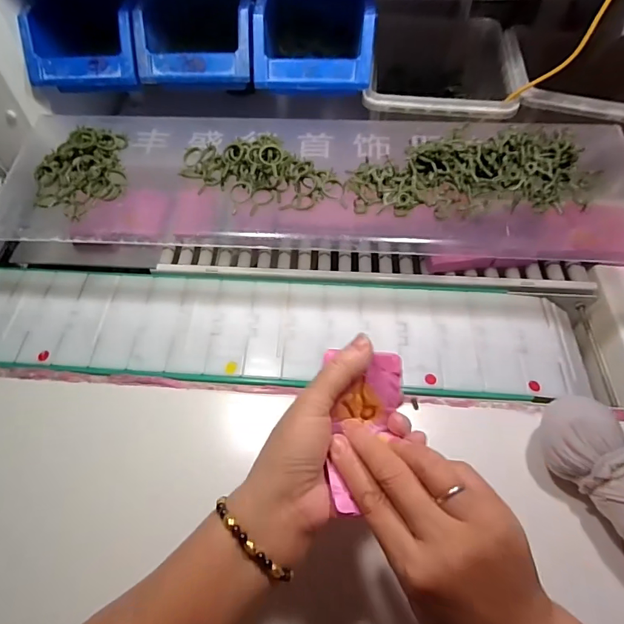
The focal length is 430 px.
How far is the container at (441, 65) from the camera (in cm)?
52.7
